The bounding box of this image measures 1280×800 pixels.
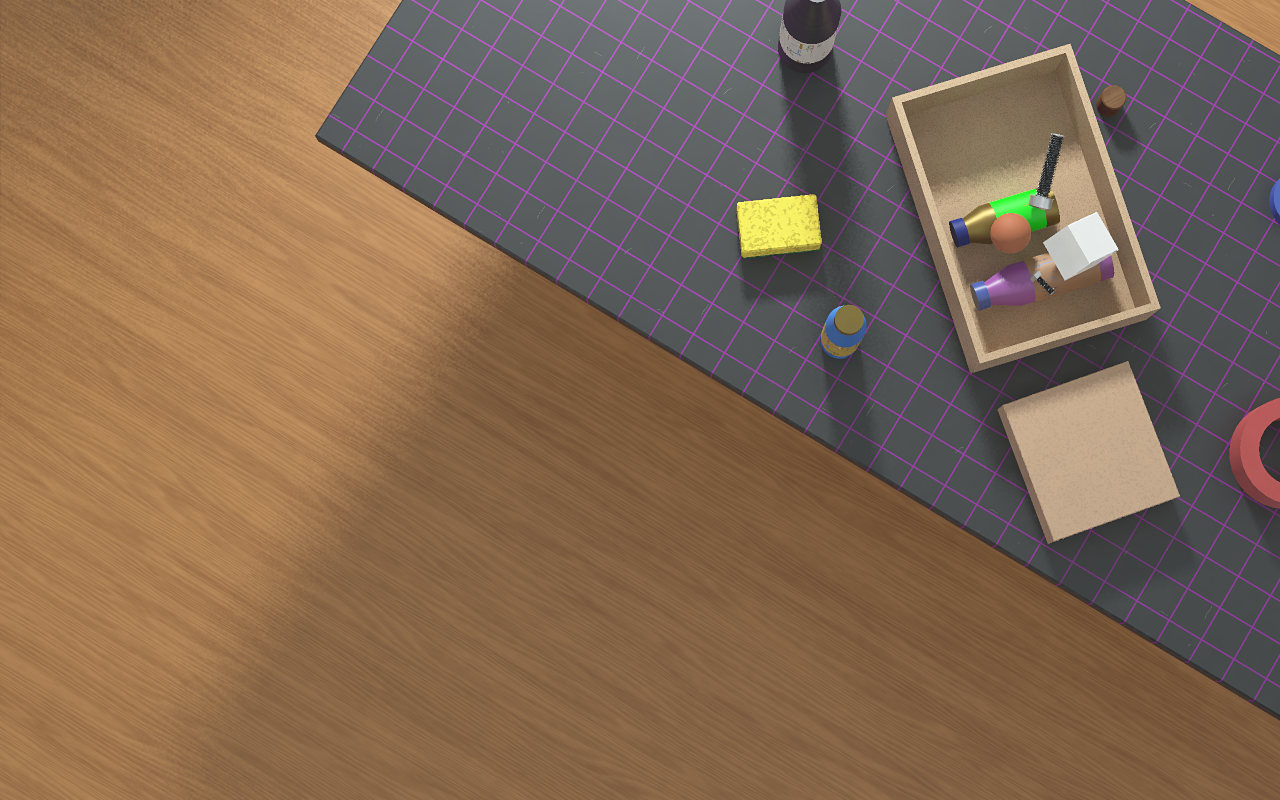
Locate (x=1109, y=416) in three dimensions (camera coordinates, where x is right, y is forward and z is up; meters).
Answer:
(0.498, 2.481, -0.018)

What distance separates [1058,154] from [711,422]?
2.470ft

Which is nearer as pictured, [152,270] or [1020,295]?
[1020,295]

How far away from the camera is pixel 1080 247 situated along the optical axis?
7.988 feet

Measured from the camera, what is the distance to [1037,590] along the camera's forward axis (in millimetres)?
3113

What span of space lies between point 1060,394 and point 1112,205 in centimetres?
21.1

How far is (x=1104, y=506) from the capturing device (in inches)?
97.21

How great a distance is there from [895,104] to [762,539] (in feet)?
2.672

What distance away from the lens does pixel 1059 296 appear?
99.89 inches

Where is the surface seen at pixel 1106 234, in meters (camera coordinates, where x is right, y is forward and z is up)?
(0.490, 2.456, 0.174)

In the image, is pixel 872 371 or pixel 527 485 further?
pixel 527 485

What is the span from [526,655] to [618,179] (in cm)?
80.8

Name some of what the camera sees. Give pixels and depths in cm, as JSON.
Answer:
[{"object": "bottle", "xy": [843, 331], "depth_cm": 240.2}, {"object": "bolt", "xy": [1047, 175], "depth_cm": 248.1}]

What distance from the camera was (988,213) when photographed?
8.226 feet

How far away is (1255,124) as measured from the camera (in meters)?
2.563

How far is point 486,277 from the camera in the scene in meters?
3.175

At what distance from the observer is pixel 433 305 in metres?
3.171
